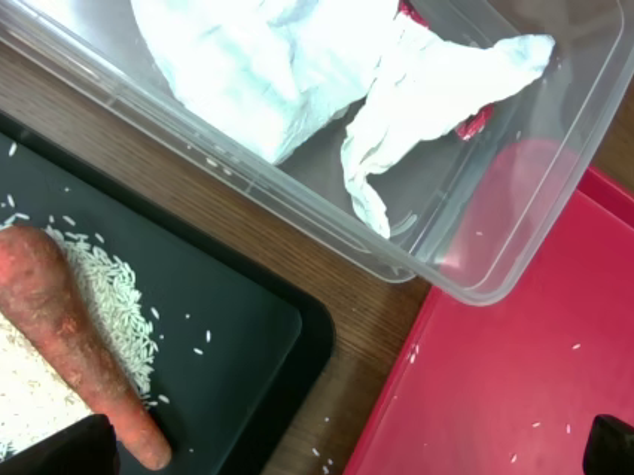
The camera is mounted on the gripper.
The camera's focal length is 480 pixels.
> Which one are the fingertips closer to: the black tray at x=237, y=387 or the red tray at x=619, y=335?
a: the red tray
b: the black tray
b
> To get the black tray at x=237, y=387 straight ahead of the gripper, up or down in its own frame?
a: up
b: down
b
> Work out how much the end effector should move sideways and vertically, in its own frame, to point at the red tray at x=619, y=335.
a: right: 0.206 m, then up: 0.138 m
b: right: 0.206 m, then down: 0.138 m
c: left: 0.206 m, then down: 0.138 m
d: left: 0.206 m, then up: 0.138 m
b
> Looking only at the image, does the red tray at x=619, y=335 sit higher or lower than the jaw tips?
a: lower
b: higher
b
